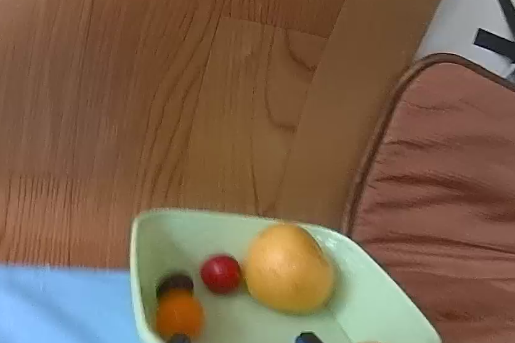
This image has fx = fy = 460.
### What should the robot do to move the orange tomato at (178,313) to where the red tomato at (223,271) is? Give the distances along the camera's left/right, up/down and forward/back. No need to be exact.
22 mm to the right, 20 mm up, 62 mm forward

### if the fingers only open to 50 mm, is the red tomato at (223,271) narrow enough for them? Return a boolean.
True

